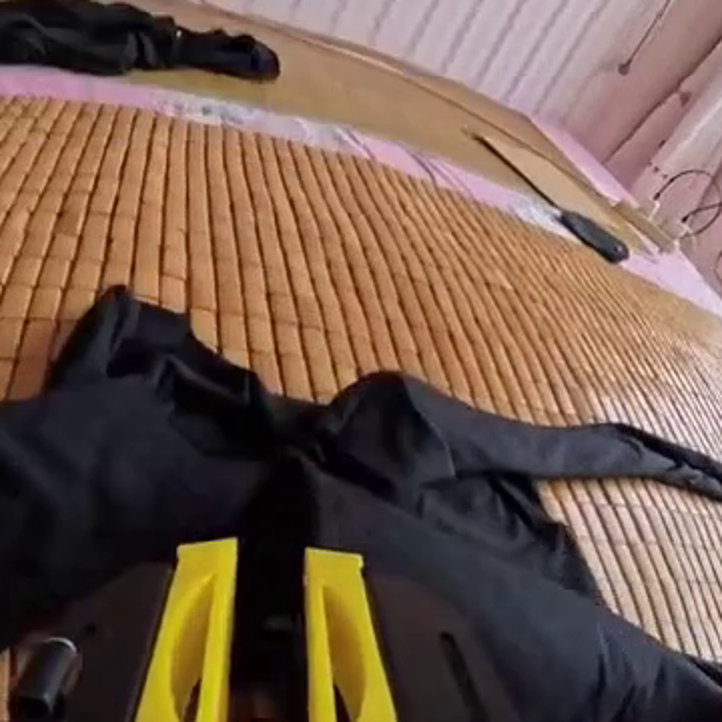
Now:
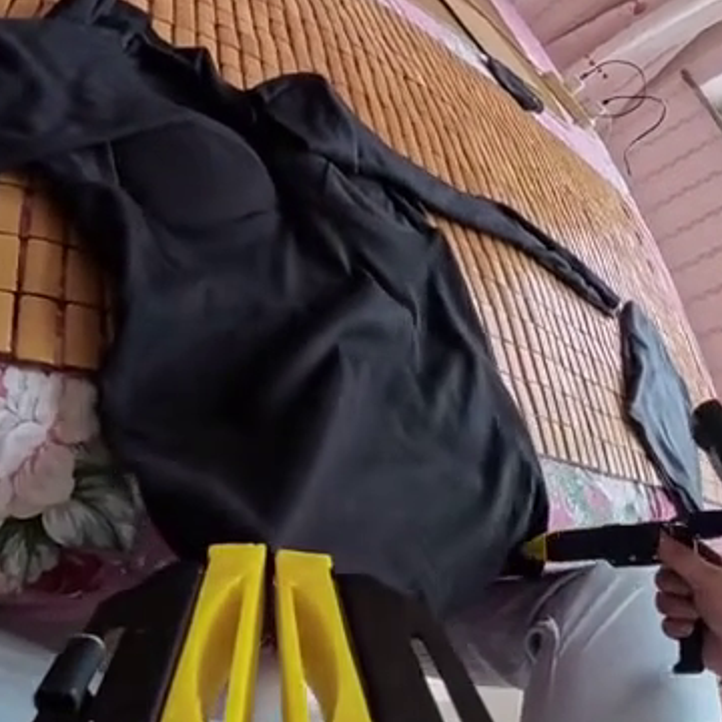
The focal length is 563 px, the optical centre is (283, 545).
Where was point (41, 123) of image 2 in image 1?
[58, 559]
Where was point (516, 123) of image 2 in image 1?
[607, 286]
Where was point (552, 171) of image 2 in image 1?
[655, 334]
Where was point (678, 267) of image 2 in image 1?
out of view
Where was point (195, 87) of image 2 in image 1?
[247, 424]
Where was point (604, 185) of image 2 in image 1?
[706, 318]
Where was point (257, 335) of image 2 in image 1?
out of view
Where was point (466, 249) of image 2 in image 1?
[590, 512]
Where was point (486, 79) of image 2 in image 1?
[567, 241]
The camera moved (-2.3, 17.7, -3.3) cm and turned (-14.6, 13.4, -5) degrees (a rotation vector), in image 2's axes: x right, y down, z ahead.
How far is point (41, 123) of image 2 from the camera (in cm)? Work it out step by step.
Match in image 1: (58, 559)
Lens distortion: too large to triangulate
Depth by eye ≈ 25.6 cm
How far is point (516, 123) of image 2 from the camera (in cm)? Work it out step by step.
Match in image 1: (607, 286)
Lens distortion: too large to triangulate
Depth by eye ≈ 80.2 cm
